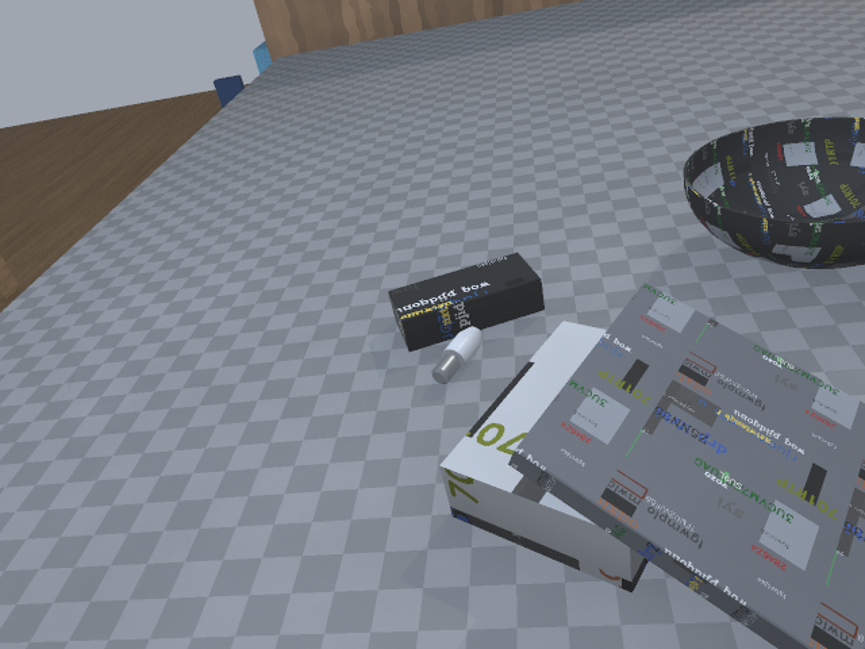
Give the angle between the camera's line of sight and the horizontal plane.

33°

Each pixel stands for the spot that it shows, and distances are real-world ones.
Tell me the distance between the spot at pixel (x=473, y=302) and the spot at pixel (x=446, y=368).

4cm

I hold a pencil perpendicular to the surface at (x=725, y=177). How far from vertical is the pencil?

54°

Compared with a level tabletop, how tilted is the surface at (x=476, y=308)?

90°

